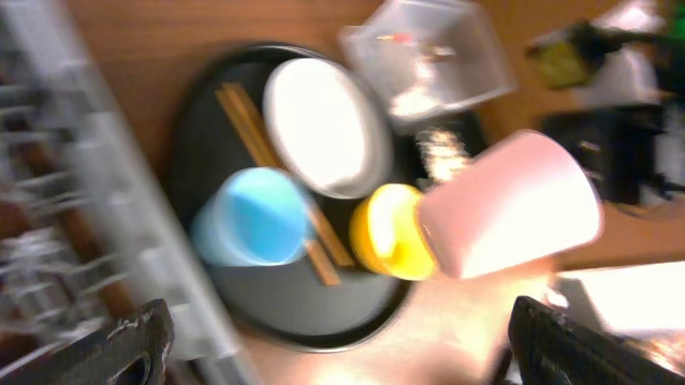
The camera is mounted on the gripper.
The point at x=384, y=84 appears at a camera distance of 54.6 cm.
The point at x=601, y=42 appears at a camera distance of 23.9 cm.
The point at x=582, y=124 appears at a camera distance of 24.4 cm.
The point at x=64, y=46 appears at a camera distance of 19.3 cm.
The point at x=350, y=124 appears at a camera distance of 48.9 cm.
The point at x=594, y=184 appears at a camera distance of 25.1 cm.
